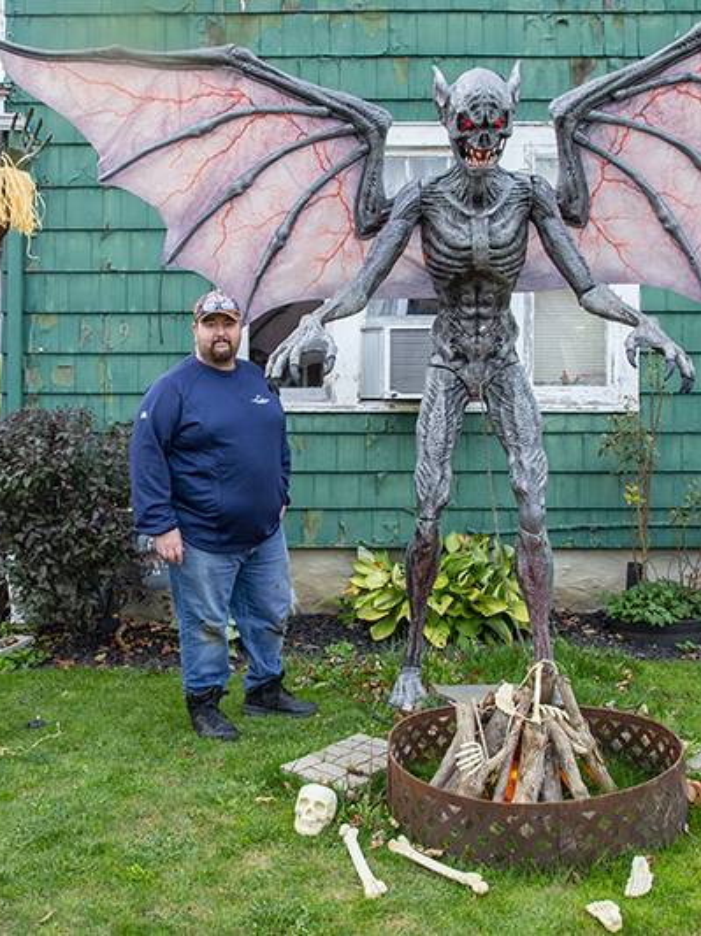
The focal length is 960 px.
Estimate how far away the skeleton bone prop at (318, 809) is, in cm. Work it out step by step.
Opposite edges: (313, 783), (313, 837)
Real span ~ 16.1 cm
Apparent span = 837 - 783 = 54 px
Distance from the camera = focal length * real span / apparent span = 960 * 16.1 / 54 = 286.2 cm
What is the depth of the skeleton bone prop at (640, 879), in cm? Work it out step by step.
Opposite edges: (645, 855), (634, 898)
Real span ~ 11.2 cm
Apparent span = sqrt((645 - 634)**2 + (898 - 855)**2) = 44 px
Distance from the camera = focal length * real span / apparent span = 960 * 11.2 / 44 = 244.4 cm
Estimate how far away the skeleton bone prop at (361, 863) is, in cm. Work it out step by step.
Opposite edges: (342, 824), (379, 897)
Real span ~ 22.3 cm
Apparent span = sqrt((379 - 342)**2 + (897 - 824)**2) = 82 px
Distance from the camera = focal length * real span / apparent span = 960 * 22.3 / 82 = 261.1 cm
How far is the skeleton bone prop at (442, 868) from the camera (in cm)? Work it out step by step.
Opposite edges: (389, 840), (489, 890)
Real span ~ 29.7 cm
Apparent span = sqrt((489 - 389)**2 + (890 - 840)**2) = 112 px
Distance from the camera = focal length * real span / apparent span = 960 * 29.7 / 112 = 254.6 cm
